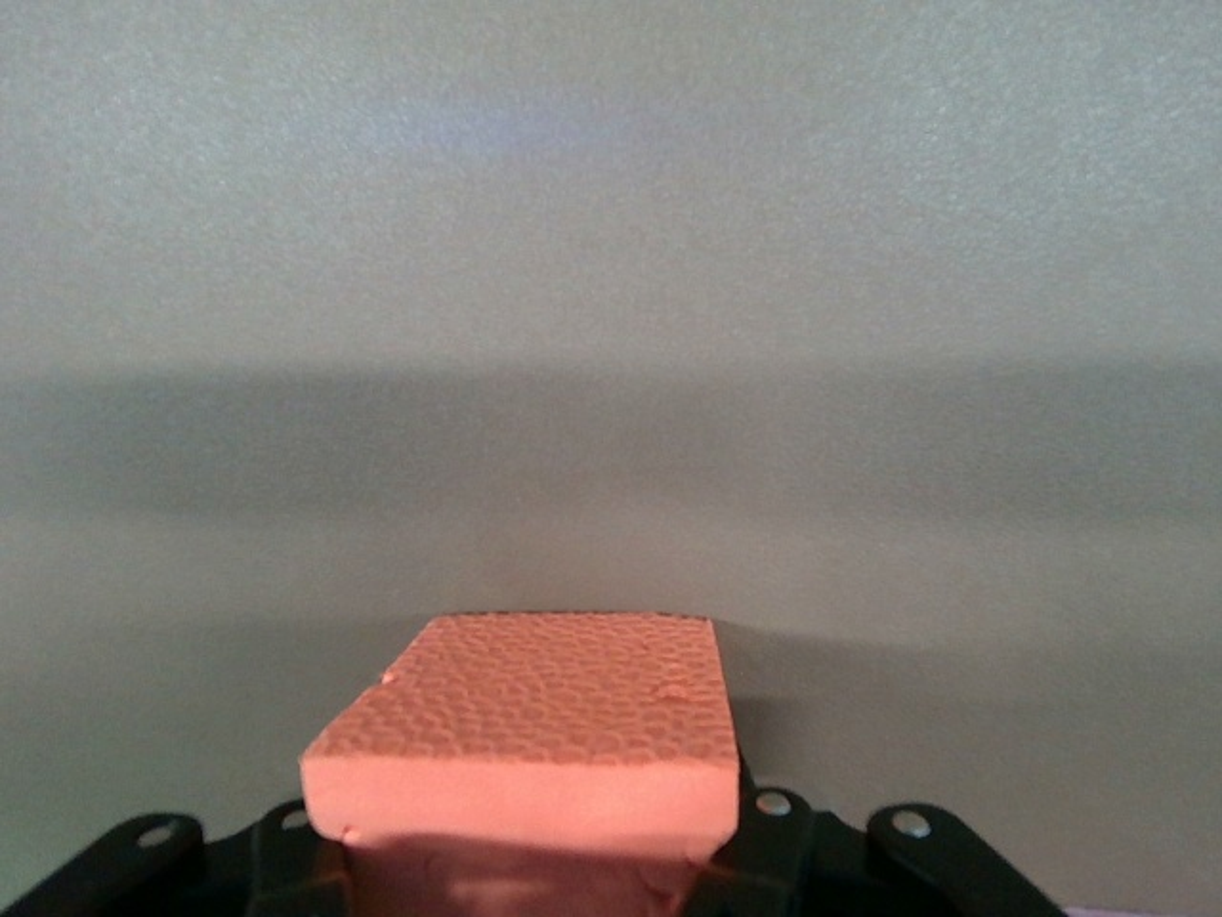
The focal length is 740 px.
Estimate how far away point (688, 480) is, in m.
0.147
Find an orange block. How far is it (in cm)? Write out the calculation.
Location: (526, 738)
Endpoints: (316, 737), (734, 737)
Span in pixels = 734 - 316 = 418 px
True span ≈ 6.3 cm
Depth = focal length * true span / span in pixels = 740 * 6.3 / 418 = 11.2 cm
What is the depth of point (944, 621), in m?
0.150
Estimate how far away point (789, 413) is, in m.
0.142
